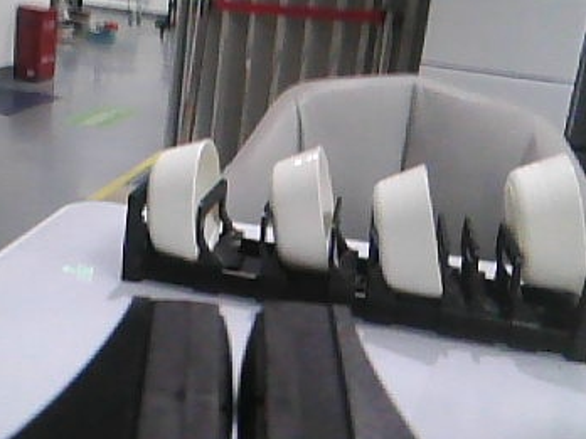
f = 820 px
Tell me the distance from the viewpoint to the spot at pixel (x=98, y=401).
about 8.9 centimeters
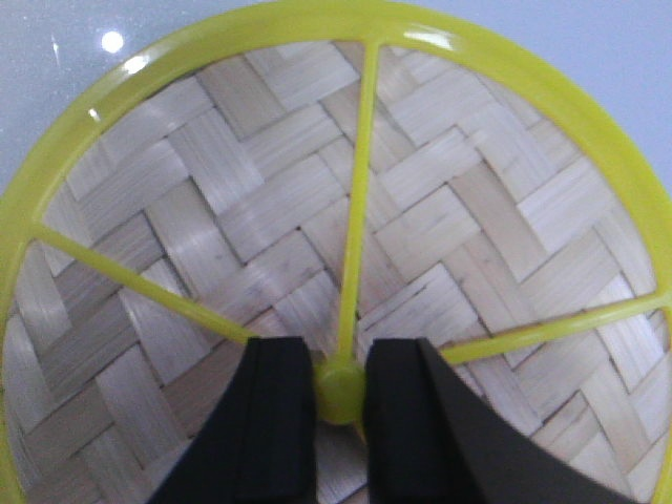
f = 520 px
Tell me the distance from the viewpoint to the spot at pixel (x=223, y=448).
about 8.1 centimeters
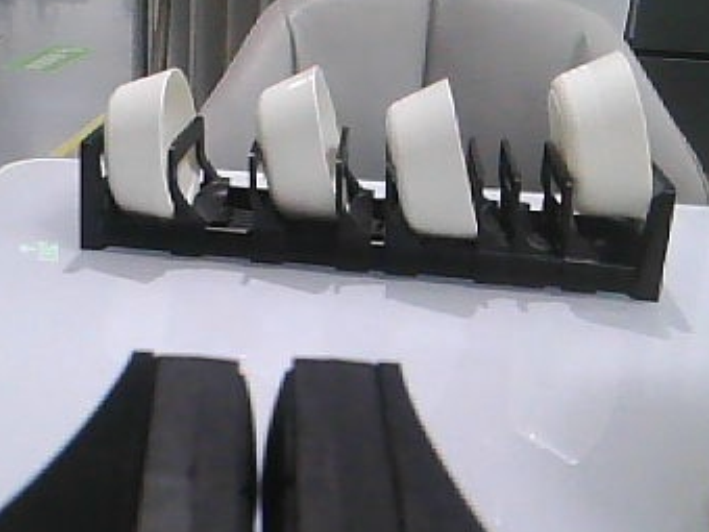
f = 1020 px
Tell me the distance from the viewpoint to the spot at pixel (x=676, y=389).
about 59.5 centimeters
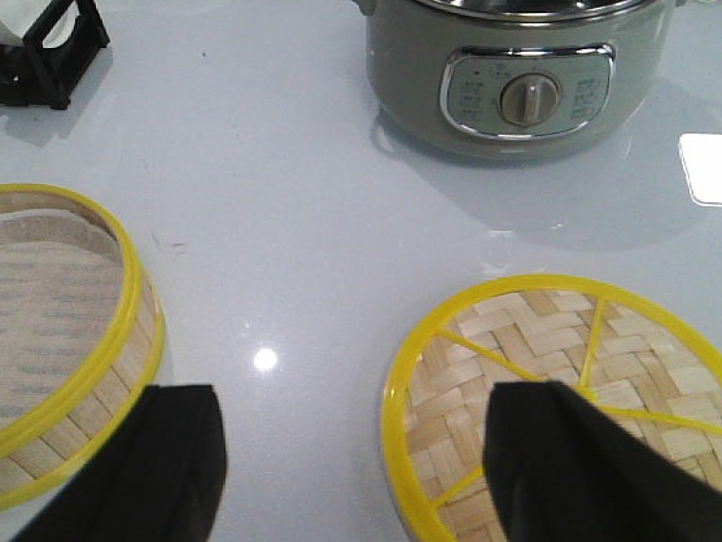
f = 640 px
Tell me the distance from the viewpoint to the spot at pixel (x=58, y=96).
about 60.4 centimeters
